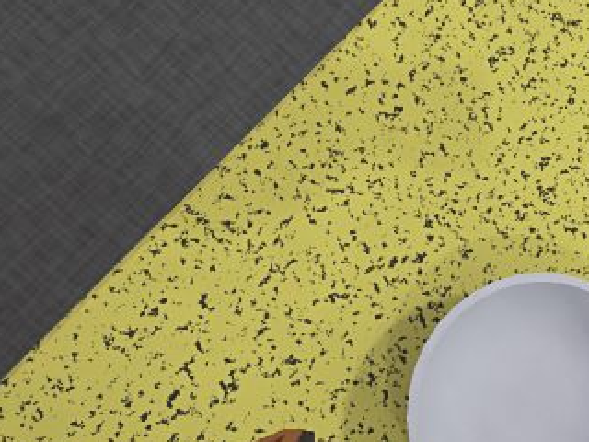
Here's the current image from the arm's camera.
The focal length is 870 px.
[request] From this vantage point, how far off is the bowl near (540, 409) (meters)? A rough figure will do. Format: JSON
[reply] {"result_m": 0.30}
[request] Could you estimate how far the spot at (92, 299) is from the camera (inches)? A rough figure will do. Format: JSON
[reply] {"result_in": 12}
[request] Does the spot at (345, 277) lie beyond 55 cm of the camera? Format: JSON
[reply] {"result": false}
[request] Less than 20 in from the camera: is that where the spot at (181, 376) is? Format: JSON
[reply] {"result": true}
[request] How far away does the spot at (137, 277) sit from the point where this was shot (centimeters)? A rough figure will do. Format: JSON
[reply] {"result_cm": 31}
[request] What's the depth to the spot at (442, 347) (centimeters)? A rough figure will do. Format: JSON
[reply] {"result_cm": 29}
